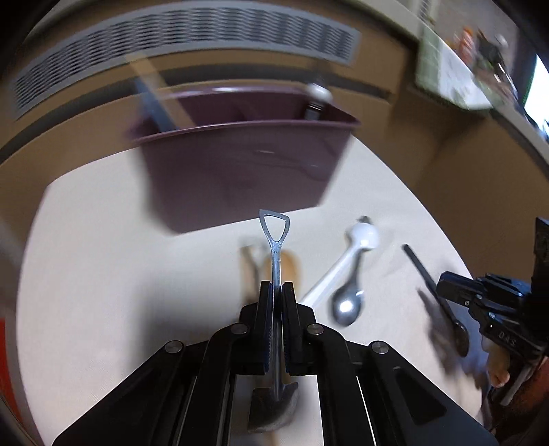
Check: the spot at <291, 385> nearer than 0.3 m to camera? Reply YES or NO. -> YES
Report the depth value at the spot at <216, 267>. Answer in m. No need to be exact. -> 0.18 m
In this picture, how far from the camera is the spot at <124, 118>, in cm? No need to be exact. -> 22 cm
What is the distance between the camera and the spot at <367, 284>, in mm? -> 200 mm
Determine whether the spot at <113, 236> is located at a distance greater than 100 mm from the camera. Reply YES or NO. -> YES
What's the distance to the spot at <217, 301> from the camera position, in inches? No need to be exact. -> 6 in
